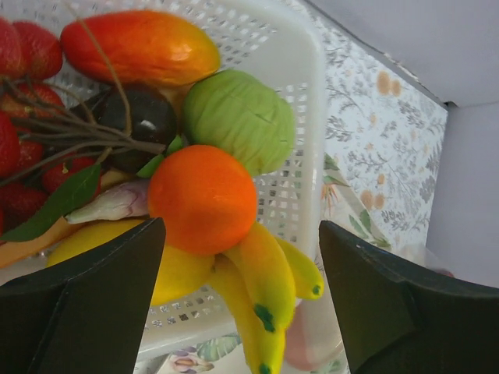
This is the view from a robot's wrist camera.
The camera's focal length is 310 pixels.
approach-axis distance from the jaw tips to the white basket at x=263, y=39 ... 8 in
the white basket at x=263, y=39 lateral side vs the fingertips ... right
